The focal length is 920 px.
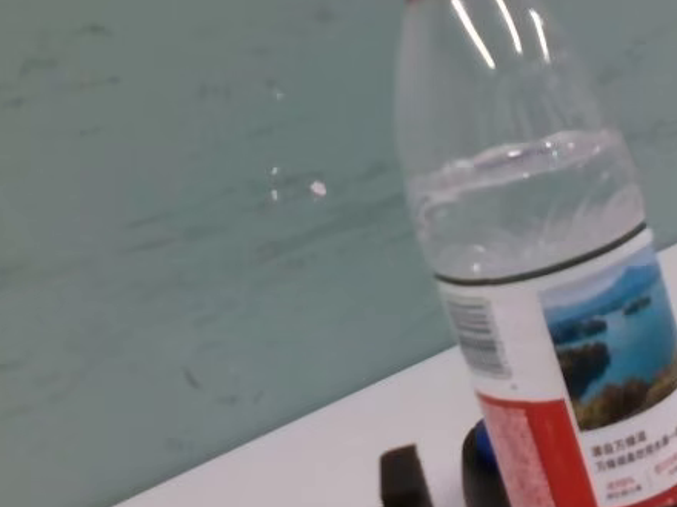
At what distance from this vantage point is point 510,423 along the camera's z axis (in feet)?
0.85

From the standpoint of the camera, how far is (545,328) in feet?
0.79

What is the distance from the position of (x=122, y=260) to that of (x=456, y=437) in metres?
0.20

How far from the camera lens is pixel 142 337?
1.679ft

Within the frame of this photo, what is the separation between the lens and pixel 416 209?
0.26m

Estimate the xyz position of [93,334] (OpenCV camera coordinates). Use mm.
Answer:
(-130, 43, 502)

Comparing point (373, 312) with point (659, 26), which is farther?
point (659, 26)

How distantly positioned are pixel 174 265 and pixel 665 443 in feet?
1.06

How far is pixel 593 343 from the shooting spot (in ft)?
0.79

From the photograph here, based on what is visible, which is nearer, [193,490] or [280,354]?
[193,490]

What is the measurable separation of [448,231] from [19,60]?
0.31 metres

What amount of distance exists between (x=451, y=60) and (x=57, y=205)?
0.30 meters

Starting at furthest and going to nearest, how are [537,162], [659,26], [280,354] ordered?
1. [659,26]
2. [280,354]
3. [537,162]

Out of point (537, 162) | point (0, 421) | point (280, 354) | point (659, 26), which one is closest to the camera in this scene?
point (537, 162)

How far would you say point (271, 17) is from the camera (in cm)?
52.1

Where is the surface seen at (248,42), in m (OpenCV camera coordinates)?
(-0.050, -0.117, 0.518)

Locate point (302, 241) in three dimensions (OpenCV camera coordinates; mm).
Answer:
(-21, -7, 540)

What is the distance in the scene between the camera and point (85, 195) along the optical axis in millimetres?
494

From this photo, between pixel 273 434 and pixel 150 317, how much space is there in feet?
0.32

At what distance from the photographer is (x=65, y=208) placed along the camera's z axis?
49.1 centimetres

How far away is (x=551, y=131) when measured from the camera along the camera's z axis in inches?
9.30

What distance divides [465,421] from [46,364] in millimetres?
220

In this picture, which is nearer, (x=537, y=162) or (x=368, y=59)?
(x=537, y=162)
